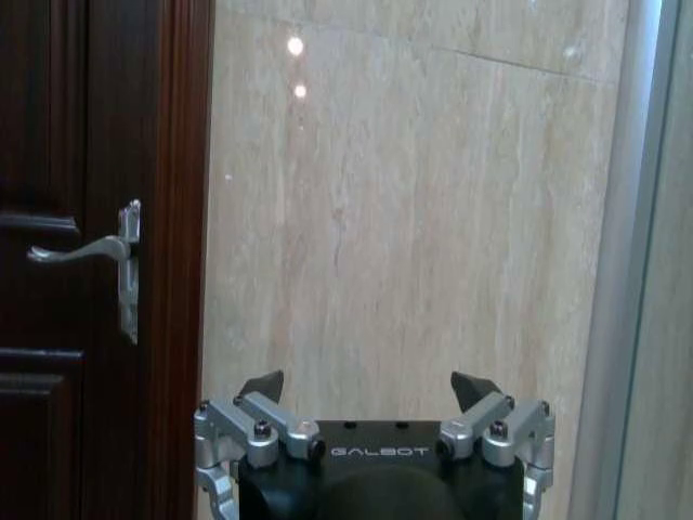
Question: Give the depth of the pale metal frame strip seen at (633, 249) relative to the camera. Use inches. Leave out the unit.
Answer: 17.1

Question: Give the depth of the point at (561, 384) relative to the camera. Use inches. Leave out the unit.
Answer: 18.6

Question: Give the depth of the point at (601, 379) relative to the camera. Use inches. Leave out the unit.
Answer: 18.0

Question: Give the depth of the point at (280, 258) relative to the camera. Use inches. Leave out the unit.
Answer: 16.4

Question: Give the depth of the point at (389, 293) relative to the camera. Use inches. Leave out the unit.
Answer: 17.1

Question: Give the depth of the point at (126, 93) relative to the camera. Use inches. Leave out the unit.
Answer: 18.6

